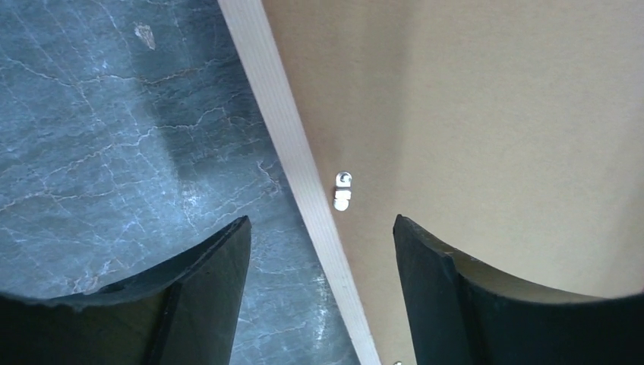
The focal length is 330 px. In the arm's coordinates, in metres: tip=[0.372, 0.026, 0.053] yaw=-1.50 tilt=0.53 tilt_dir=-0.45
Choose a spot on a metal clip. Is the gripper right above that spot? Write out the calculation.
Metal clip: at (342, 178)
Going straight down, the gripper lands at: (305, 191)
Gap right in the picture: about 0.023 m
Gap up in the picture: about 0.003 m
Picture right, in the arm's axes = (cos(yaw), sin(yaw)) = (cos(-1.50), sin(-1.50)) = (0.071, -0.997)
Picture up, in the arm's axes = (-sin(yaw), cos(yaw)) = (0.997, 0.071)
Move = gap right * picture right + gap up * picture up = 0.023 * (0.071, -0.997) + 0.003 * (0.997, 0.071) = (0.005, -0.023) m
New position = tip + move = (0.372, 0.026) + (0.005, -0.023) = (0.377, 0.003) m
Distance to move = sqrt(0.005^2 + (-0.023)^2) = 0.024 m
Lined up (within 0.02 m)? 0.024 >= 0.02, so no
